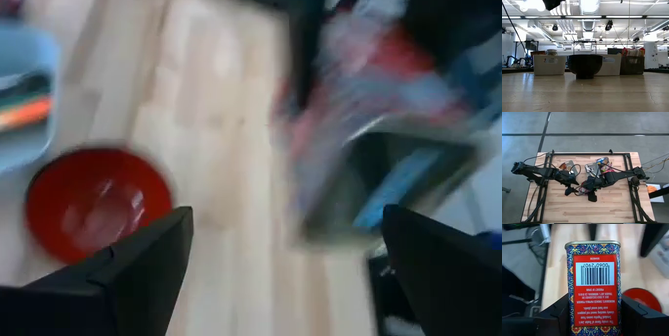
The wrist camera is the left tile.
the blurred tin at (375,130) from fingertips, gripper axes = Right 0.022m, up 0.033m, back 0.010m
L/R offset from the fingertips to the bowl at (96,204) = Left 0.159m
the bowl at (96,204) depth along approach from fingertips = 0.160m
